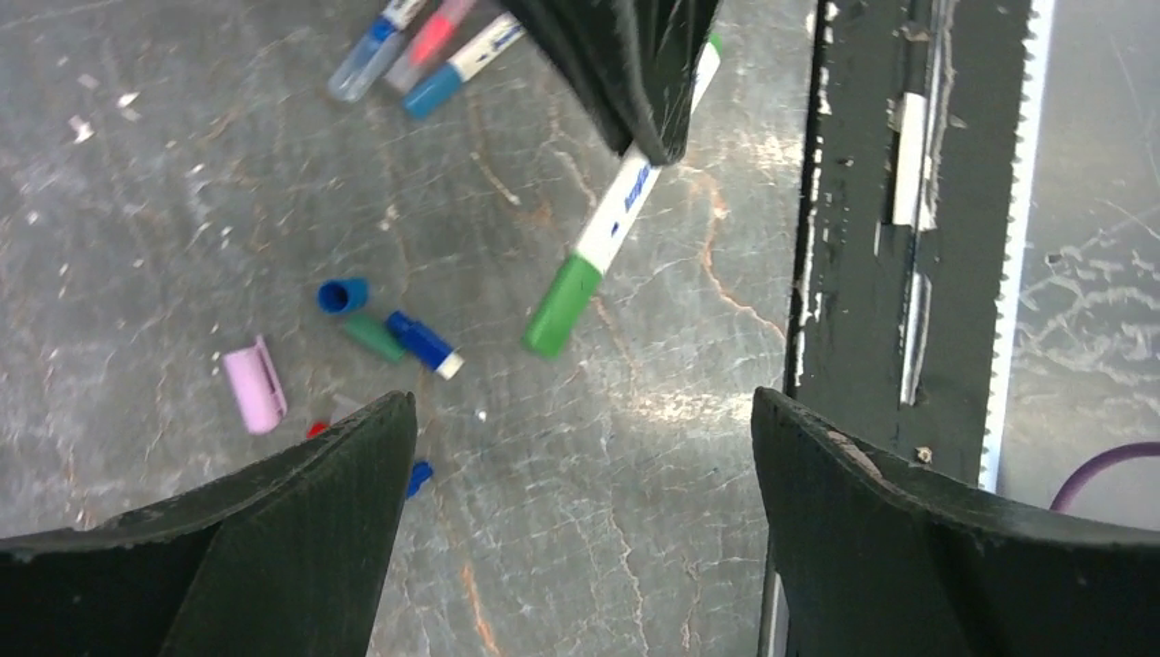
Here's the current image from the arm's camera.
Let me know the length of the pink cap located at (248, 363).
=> 40mm
